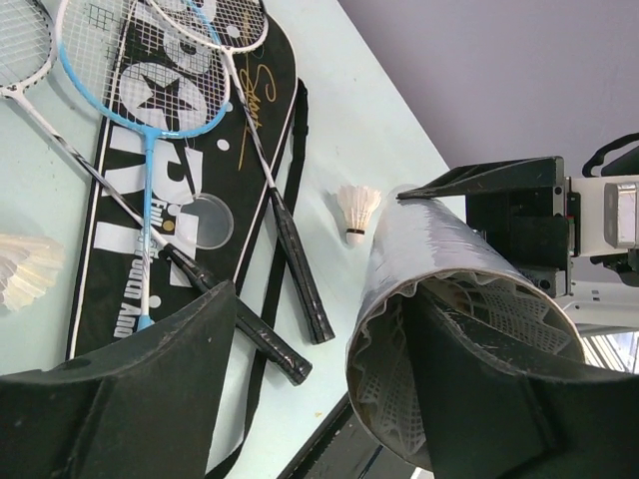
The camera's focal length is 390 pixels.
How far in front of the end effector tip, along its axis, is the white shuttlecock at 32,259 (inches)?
It's 4.4 in.
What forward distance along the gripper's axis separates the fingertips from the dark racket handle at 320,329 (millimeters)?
Close to 140 mm.
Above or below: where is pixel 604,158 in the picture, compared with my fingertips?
Pixel 604,158 appears above the fingertips in the picture.
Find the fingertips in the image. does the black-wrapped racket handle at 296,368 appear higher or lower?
The black-wrapped racket handle at 296,368 is lower in the image.
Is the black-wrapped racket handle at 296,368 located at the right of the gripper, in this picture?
No.
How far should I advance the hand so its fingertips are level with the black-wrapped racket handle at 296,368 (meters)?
0.083 m forward.
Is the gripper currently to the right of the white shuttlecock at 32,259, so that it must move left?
Yes.
